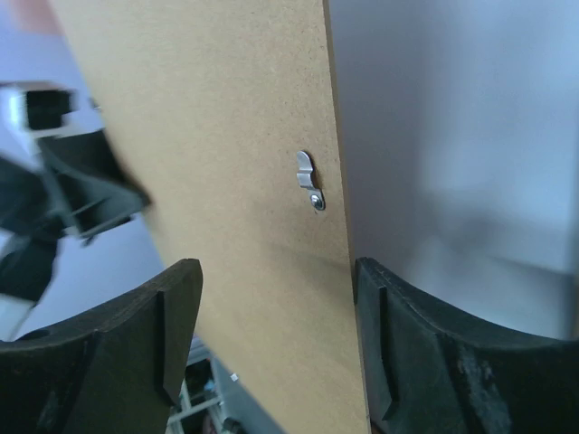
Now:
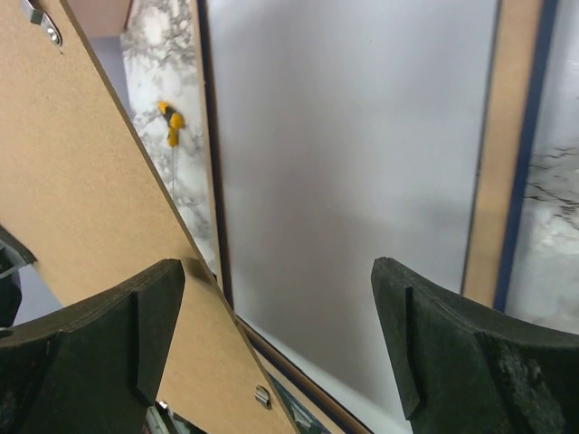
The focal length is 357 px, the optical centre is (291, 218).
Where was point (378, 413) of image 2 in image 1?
out of view
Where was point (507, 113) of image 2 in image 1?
out of view
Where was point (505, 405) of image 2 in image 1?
on the gripper
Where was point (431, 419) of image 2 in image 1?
on the gripper
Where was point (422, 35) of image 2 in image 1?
out of view
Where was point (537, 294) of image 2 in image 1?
out of view
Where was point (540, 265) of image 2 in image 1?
out of view
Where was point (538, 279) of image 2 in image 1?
out of view
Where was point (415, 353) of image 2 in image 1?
on the gripper
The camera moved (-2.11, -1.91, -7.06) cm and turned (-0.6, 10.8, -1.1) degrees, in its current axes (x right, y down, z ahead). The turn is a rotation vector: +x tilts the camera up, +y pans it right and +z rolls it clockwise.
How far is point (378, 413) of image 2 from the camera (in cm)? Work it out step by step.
Same point in image 1: out of view, so can't triangulate
Depth ≈ 29.4 cm
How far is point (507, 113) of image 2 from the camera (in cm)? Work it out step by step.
Same point in image 1: out of view, so can't triangulate
Depth ≈ 15.8 cm
